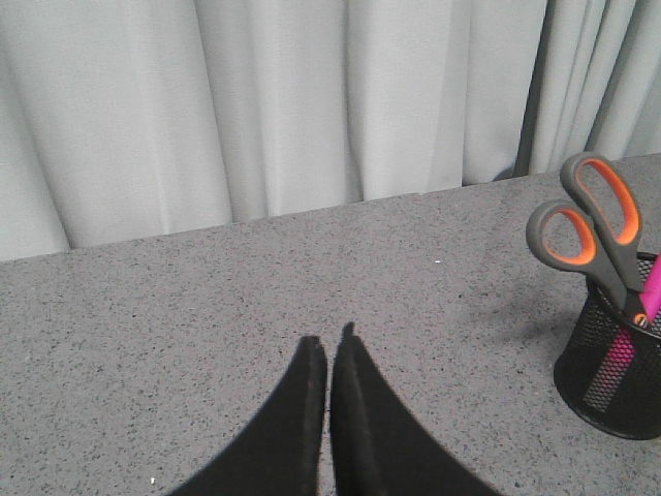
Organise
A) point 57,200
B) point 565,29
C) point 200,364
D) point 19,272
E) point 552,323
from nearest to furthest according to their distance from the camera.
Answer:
point 200,364
point 552,323
point 19,272
point 57,200
point 565,29

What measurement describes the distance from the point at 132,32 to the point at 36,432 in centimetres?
29.2

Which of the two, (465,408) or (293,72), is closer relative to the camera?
(465,408)

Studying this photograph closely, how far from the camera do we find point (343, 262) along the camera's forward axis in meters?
0.49

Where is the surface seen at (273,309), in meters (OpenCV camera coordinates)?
(-0.049, 0.070, 0.434)

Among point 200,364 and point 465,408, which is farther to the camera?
point 200,364

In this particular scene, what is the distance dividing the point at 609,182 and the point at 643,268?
0.257ft

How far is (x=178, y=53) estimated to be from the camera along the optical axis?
420 mm

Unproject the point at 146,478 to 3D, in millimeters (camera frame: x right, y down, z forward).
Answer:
(-112, 153, 313)

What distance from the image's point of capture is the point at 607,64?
2.050 feet

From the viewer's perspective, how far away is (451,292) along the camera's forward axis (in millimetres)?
459

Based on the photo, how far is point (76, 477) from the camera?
0.31m

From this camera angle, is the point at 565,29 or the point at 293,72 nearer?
the point at 293,72

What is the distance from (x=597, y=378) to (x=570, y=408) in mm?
34

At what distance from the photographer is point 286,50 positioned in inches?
17.85

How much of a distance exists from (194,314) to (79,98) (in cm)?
21.6

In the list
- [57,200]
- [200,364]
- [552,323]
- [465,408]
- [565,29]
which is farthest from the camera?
[565,29]

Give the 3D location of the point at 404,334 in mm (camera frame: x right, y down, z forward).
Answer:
(60, 87, 415)

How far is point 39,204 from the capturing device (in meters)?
0.47

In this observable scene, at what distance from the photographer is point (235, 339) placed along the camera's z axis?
40.5 cm

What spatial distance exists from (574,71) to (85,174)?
548 mm

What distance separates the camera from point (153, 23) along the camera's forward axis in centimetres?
39.5
